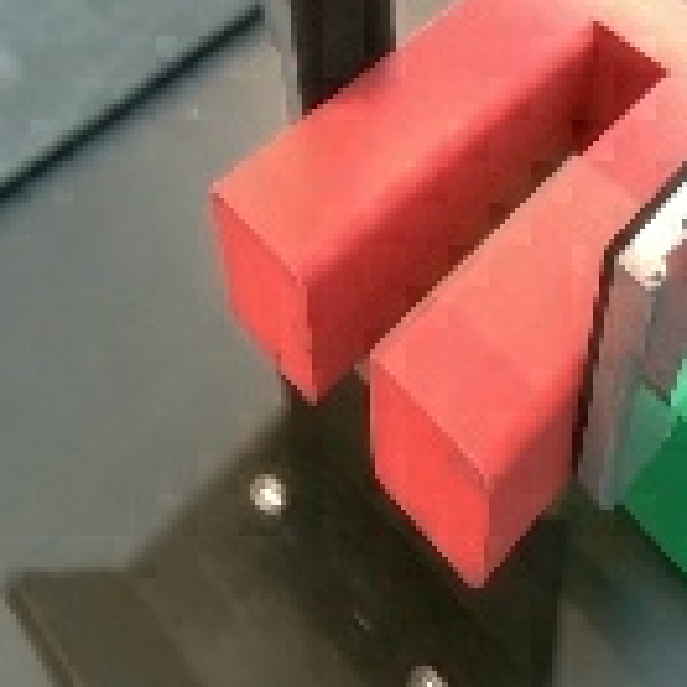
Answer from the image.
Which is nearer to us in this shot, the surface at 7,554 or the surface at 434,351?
The surface at 434,351
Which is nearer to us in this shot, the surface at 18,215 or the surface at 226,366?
The surface at 226,366
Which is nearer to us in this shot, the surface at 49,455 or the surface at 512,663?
The surface at 512,663
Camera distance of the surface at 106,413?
31.5 centimetres
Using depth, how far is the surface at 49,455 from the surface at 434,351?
22.3 centimetres
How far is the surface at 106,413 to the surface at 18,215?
10.6 centimetres
